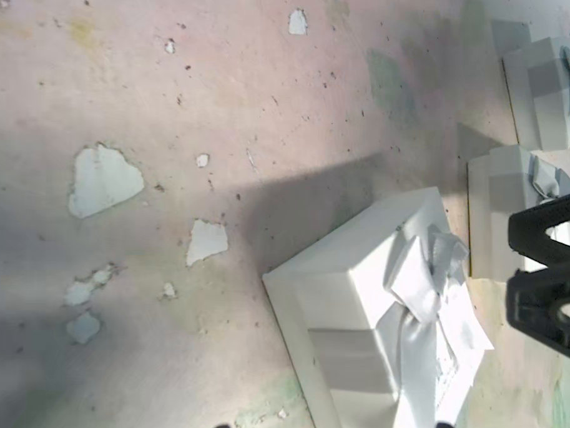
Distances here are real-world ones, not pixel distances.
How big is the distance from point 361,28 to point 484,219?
128 mm

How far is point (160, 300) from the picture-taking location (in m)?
0.13

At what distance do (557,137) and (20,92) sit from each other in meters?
0.31

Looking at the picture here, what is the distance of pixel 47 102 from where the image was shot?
0.379 ft

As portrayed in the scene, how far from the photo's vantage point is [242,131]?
0.15 meters

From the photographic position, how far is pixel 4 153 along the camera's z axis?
110 mm

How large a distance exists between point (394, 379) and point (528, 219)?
10.0 centimetres

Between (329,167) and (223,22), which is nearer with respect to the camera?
(223,22)

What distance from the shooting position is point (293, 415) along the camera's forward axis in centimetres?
15.6

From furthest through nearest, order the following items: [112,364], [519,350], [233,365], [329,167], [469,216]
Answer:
1. [519,350]
2. [469,216]
3. [329,167]
4. [233,365]
5. [112,364]

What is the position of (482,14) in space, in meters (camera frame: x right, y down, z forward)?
(0.141, -0.132, 0.277)

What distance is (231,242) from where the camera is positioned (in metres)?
0.14

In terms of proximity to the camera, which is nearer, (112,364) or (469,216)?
(112,364)

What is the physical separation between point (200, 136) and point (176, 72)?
0.02m

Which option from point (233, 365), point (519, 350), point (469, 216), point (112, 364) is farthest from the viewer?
point (519, 350)

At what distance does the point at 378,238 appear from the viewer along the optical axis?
13.6 centimetres

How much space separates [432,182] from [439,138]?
26 mm

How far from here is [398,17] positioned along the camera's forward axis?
0.697 ft

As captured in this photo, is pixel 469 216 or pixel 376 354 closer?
pixel 376 354

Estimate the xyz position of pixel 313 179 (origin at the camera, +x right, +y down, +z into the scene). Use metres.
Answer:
(0.012, -0.013, 0.169)

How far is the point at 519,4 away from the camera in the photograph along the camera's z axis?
0.32 metres

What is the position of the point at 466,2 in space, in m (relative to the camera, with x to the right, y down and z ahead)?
(0.121, -0.132, 0.262)

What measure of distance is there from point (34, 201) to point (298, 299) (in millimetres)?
78
